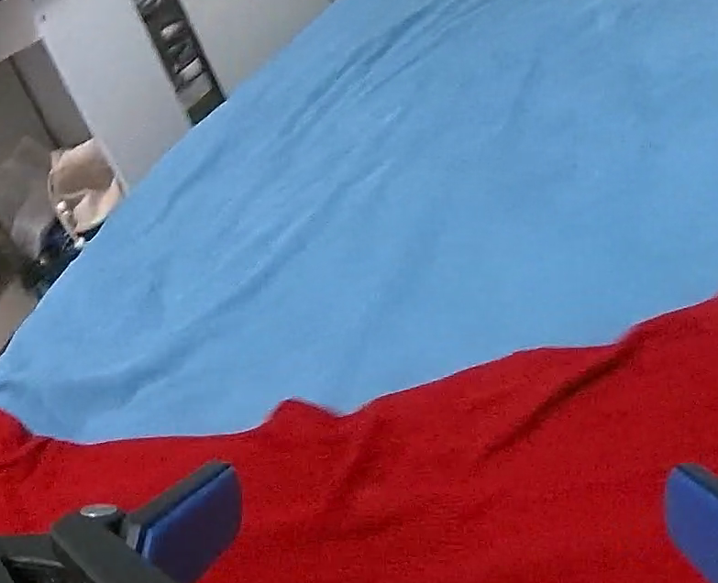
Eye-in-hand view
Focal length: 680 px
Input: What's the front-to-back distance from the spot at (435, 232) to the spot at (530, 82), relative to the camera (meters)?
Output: about 0.155 meters
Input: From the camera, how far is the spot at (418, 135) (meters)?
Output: about 0.664 meters
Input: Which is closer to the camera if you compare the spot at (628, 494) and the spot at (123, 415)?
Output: the spot at (628, 494)
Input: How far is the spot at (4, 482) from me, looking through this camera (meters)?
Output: about 0.453 meters
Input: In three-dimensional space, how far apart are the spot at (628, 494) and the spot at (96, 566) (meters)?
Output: about 0.287 meters
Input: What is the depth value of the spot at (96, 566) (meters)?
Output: about 0.077 meters
